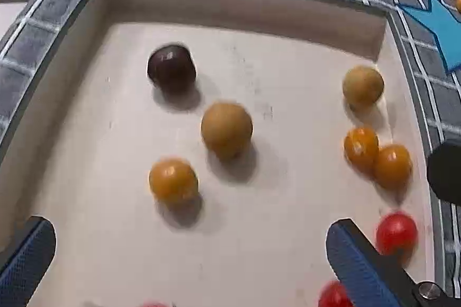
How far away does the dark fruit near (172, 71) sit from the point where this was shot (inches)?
Approximately 6.8 in.
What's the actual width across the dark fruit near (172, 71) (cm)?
Approximately 2.5 cm.
